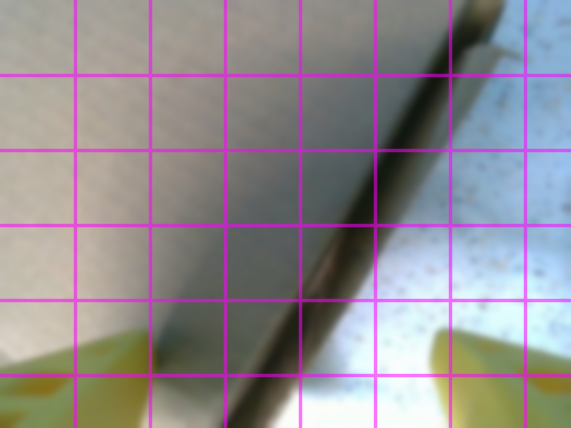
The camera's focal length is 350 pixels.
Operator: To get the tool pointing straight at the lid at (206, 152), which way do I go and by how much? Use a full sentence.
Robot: For the TCP to aim directly at the lid at (206, 152), the required in-plane correction is 2.3cm to the left and 4.7cm up.
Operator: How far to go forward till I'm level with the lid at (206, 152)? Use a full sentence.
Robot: The along-axis distance from the fingertips to the lid at (206, 152) works out to 2.2cm.
